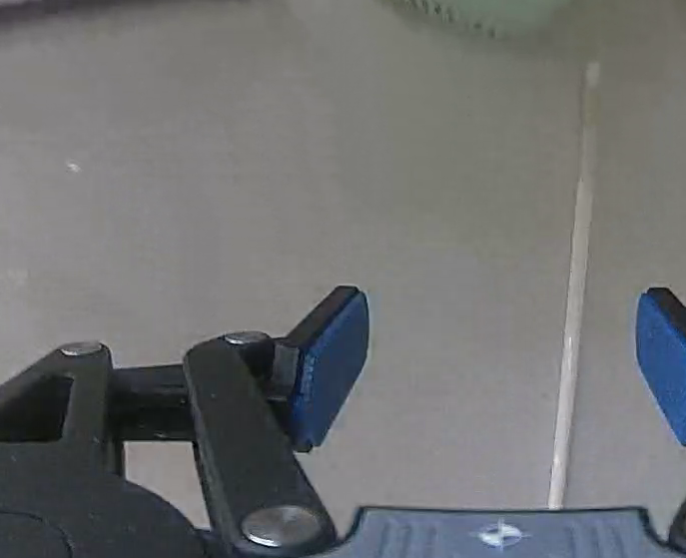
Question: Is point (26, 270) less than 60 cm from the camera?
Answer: Yes.

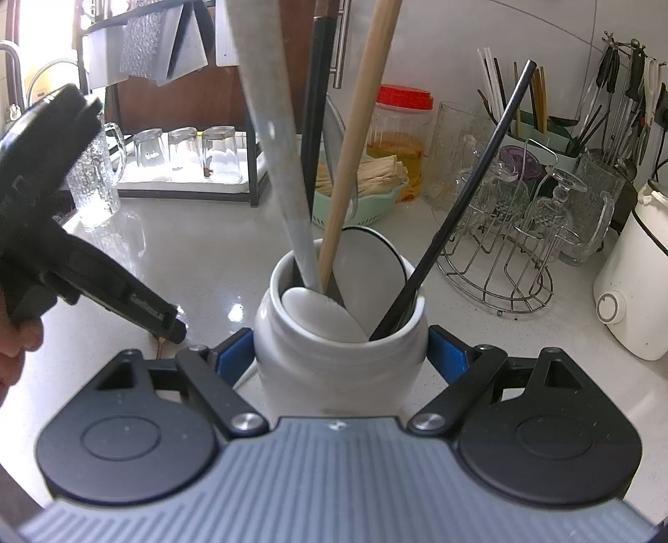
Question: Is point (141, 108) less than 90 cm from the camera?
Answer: Yes.

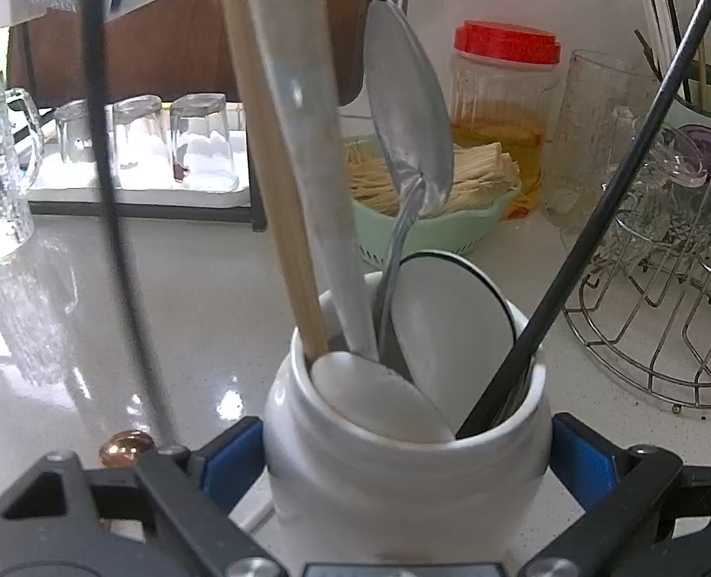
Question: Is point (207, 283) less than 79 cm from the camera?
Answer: Yes.

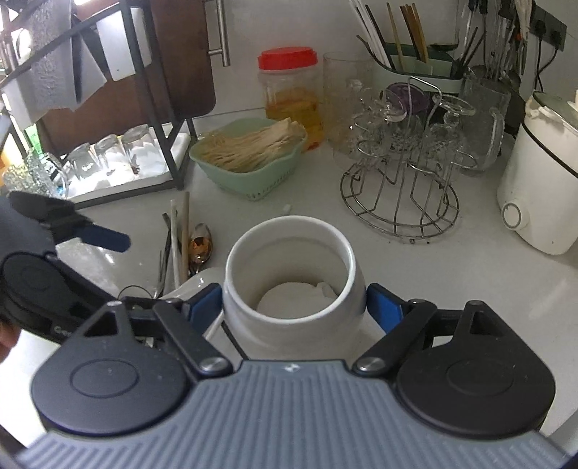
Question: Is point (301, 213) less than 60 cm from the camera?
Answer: Yes.

